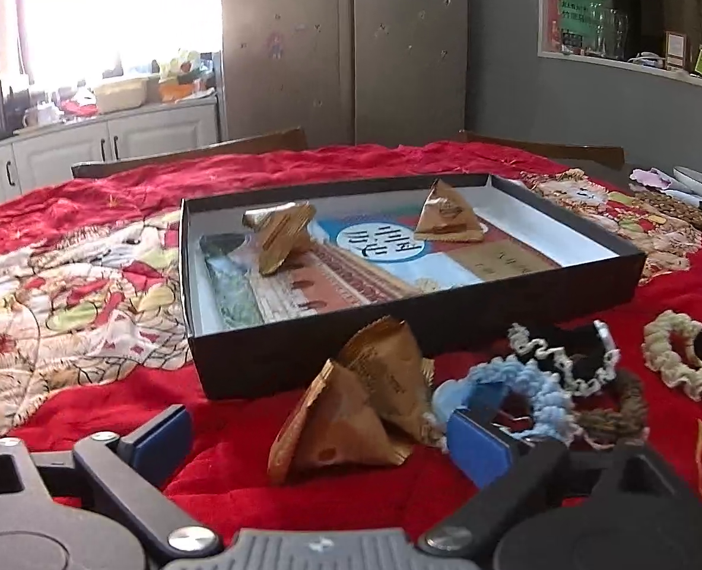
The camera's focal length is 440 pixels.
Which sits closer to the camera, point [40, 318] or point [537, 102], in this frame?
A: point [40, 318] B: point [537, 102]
A
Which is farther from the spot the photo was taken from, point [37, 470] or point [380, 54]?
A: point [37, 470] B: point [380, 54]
B
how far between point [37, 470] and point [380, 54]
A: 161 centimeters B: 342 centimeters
A
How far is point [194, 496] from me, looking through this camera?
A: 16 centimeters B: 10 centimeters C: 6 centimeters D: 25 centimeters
A
